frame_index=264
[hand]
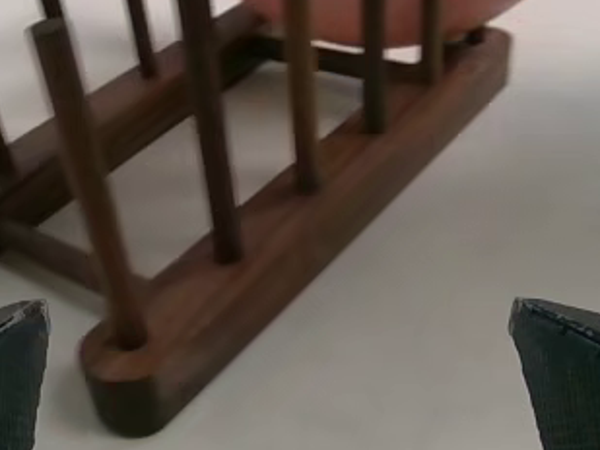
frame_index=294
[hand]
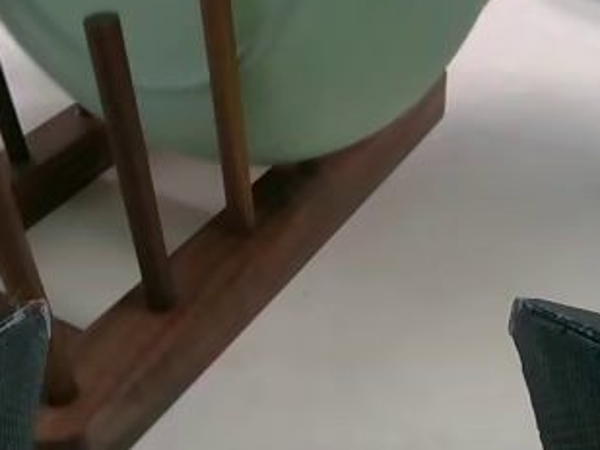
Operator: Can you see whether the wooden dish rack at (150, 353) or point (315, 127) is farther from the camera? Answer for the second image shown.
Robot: point (315, 127)
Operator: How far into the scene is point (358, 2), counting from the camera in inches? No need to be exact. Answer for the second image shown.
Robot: 8
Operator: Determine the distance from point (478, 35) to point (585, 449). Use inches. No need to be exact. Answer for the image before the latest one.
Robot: 9
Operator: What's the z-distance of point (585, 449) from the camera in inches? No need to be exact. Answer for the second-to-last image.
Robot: 3
